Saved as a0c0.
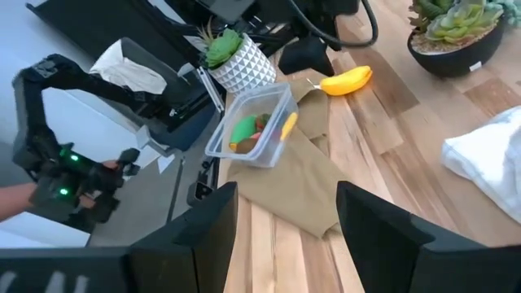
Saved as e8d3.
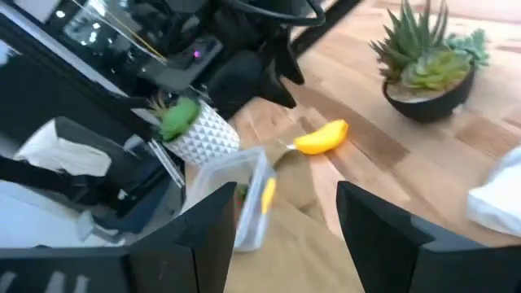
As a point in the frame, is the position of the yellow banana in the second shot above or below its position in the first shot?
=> below
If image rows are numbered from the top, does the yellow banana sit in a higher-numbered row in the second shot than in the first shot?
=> yes
